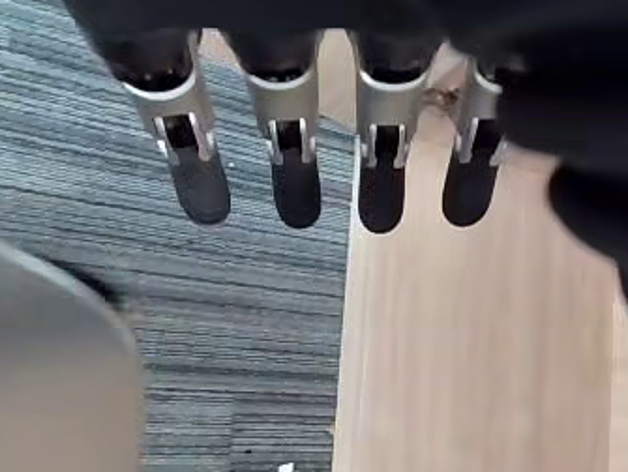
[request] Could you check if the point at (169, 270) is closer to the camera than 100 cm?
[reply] Yes
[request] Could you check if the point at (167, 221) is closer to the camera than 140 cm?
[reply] Yes
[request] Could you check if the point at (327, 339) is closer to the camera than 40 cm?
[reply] No
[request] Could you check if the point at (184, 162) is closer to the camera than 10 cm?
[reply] No
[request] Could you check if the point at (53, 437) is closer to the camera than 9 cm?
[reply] No
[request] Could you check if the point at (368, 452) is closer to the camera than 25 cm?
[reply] No
